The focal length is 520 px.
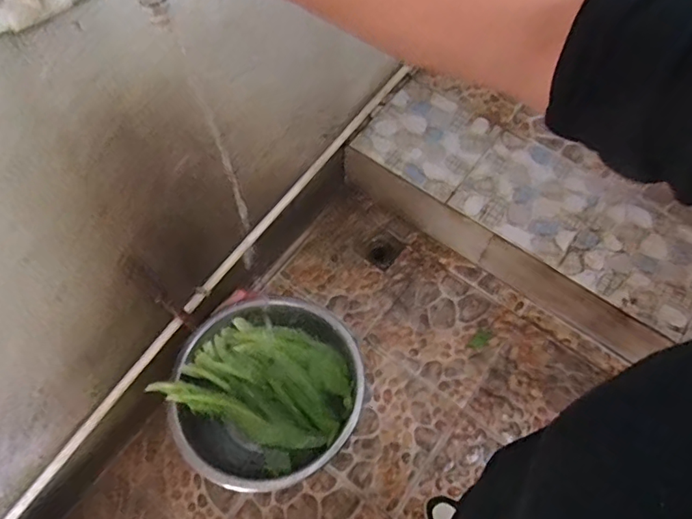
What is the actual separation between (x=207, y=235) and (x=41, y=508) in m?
0.722

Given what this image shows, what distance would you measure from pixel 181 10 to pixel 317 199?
798 millimetres

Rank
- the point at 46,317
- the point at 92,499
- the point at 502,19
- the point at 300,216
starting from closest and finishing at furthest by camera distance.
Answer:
the point at 502,19, the point at 46,317, the point at 92,499, the point at 300,216

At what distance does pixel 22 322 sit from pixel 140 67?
40.9cm

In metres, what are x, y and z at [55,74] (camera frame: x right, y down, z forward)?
(-0.326, -0.208, 0.581)

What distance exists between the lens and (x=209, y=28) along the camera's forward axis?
2.334 feet

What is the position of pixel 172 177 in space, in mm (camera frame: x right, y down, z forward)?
(-284, -134, 848)

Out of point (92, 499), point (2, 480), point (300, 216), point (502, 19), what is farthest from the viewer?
point (300, 216)

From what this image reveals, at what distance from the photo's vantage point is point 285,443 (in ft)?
3.095

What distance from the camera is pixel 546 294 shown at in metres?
1.305

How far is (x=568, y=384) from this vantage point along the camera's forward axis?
1277 mm

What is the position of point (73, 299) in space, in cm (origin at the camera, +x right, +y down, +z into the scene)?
(-42.9, 6.3, 81.6)

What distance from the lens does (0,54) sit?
0.517 meters

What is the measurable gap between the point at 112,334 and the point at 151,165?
1.153ft

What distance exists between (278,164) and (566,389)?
2.881 feet

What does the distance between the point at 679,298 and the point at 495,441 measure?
0.523 metres

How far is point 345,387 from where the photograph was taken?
3.229 ft

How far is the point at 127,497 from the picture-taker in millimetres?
1174

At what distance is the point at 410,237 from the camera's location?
1443mm

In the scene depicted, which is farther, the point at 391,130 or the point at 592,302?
the point at 391,130

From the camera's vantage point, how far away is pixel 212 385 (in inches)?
38.02

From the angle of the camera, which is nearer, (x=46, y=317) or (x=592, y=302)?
(x=46, y=317)

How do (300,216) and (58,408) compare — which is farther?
(300,216)
